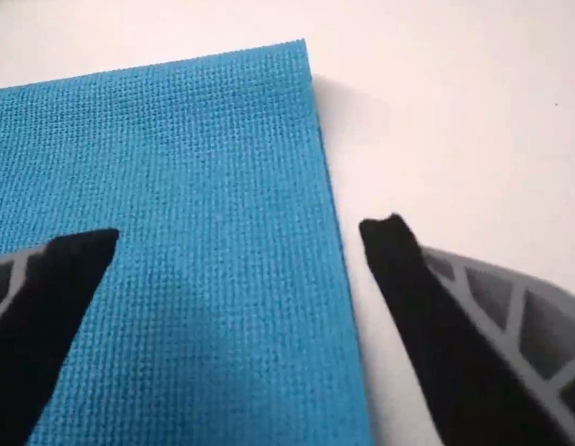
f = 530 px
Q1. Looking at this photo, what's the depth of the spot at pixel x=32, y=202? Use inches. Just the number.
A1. 6.4

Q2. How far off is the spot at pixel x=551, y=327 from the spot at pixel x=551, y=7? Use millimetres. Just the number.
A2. 175

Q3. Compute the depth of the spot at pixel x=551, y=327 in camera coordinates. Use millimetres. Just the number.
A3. 82

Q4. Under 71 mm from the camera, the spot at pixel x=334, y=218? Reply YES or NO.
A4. NO

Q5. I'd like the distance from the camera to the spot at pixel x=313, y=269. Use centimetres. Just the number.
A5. 14.6

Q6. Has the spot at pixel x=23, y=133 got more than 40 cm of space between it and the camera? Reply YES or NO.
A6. NO

